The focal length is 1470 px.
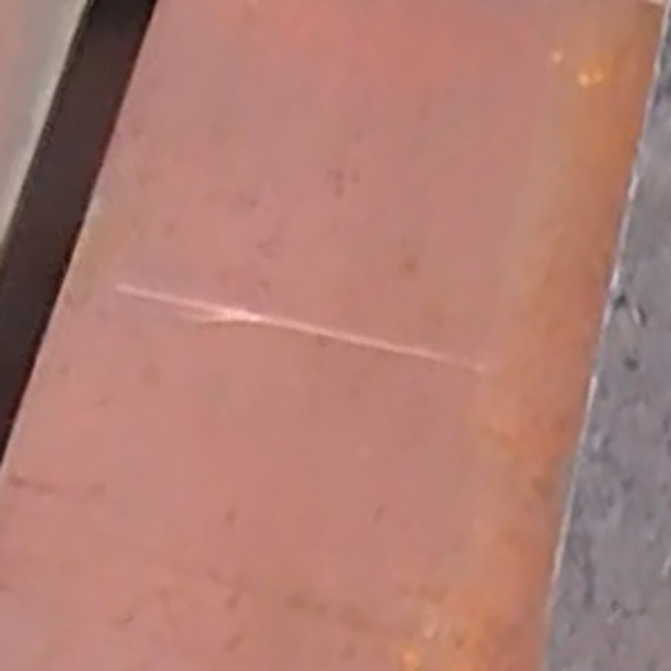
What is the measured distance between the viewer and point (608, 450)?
147.9cm

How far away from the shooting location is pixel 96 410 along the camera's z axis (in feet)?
1.591

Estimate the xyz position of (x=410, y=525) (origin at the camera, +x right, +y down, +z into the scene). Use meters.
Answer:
(0.024, 0.060, 0.468)

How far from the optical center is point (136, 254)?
0.507 metres

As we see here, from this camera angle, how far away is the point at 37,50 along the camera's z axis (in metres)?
0.529

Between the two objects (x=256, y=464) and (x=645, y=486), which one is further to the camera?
(x=645, y=486)

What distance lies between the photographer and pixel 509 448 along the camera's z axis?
1.569 feet

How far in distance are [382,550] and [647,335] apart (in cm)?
114.2

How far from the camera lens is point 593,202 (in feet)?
1.696

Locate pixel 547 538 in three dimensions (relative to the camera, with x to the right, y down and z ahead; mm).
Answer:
(67, 64, 468)

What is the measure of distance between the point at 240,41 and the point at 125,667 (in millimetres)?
229

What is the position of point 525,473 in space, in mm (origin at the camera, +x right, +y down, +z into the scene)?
(60, 44, 475)

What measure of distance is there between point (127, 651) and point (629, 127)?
252 mm

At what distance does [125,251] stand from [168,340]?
36mm

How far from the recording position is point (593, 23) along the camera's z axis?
546 millimetres

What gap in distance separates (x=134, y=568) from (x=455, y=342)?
0.131 metres

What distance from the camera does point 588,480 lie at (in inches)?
57.62

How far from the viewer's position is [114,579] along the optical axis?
1.499 ft

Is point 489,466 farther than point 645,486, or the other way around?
point 645,486

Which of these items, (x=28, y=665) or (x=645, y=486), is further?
(x=645, y=486)
